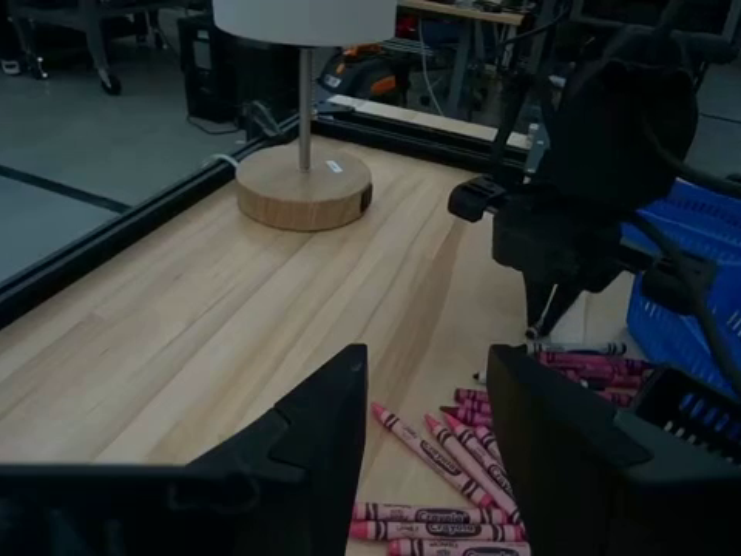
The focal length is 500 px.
- Scanning the photo from top to bottom, do you reach the lamp @ (x=306, y=193) after the crayon @ (x=416, y=442)?
= no
- Towing the lamp @ (x=306, y=193) and the crayon @ (x=416, y=442) away from the lens together, is the lamp @ (x=306, y=193) the trailing one?
= no
